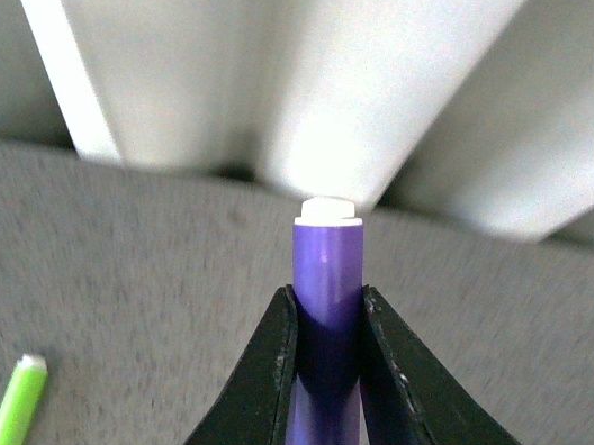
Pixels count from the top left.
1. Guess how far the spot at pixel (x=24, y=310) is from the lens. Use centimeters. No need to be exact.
Around 27 centimeters
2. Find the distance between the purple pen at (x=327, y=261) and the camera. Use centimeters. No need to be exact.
Around 9 centimeters
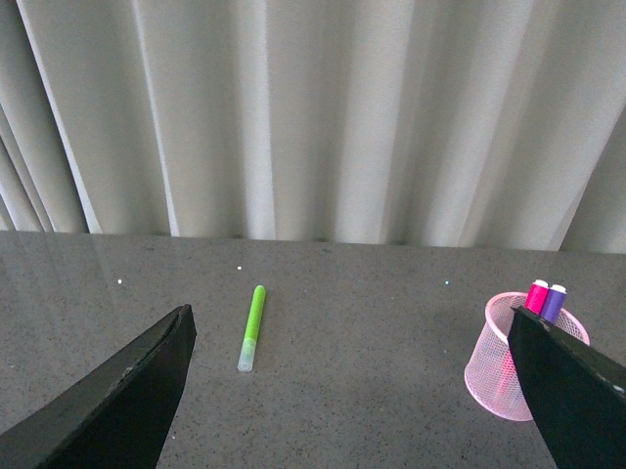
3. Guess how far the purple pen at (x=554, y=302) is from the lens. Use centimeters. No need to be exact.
Around 35 centimeters
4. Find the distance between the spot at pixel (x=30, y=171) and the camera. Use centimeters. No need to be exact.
Around 58 centimeters
